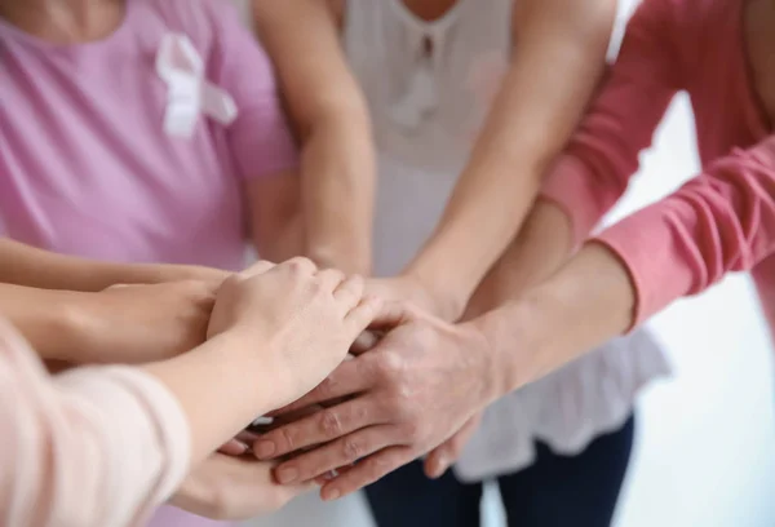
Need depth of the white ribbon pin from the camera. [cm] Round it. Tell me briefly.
Close to 93 centimeters.

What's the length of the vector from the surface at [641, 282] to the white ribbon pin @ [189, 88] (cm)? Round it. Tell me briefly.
I'd say 41 centimeters.

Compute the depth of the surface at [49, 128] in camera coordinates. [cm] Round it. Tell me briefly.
Depth: 90 centimeters.

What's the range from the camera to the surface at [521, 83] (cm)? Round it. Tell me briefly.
About 94 centimeters from the camera.

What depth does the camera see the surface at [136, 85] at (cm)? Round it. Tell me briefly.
Looks like 93 centimeters.

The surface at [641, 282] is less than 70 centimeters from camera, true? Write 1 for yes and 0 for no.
0

